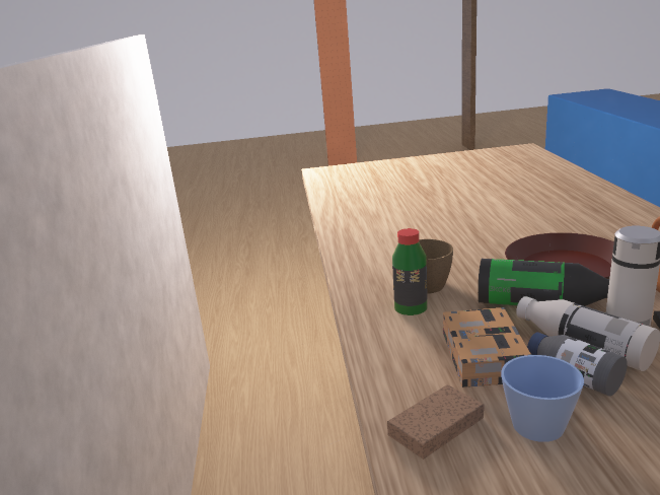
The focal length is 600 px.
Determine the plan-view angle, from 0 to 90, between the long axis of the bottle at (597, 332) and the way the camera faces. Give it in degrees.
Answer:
39
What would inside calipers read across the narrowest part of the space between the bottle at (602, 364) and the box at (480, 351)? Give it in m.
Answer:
0.004
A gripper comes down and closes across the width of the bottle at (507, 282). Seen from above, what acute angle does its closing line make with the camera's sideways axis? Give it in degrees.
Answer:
69
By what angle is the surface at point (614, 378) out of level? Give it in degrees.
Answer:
90
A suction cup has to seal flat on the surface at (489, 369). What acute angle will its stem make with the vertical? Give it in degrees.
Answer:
90
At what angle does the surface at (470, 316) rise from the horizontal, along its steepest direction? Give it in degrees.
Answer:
0
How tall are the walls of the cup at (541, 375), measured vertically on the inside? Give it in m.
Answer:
0.055
